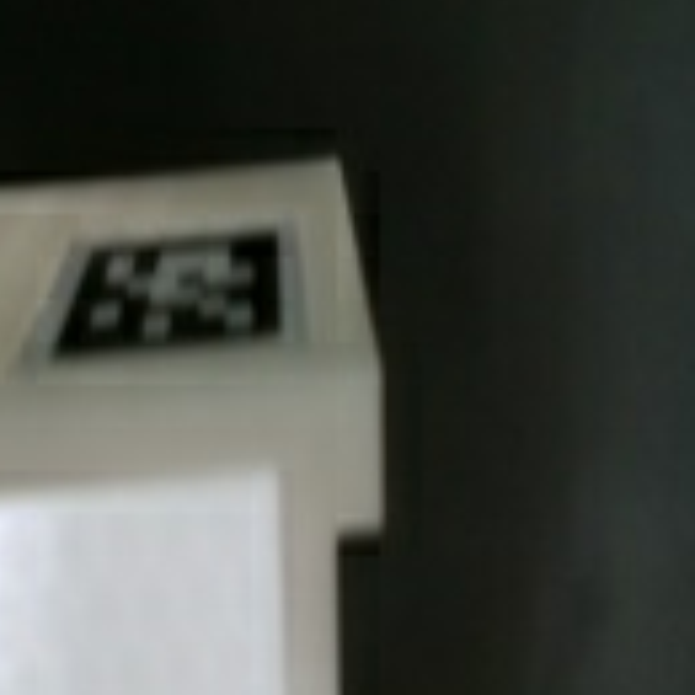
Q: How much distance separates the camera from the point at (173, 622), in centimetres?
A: ~11.9 cm.
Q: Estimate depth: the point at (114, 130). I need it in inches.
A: ~4.2 in.
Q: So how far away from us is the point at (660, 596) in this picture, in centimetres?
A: ~12.5 cm.
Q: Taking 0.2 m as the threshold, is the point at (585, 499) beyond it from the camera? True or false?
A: False.
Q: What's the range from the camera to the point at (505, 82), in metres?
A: ~0.110 m.
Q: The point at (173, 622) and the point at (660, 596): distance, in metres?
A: ~0.070 m.
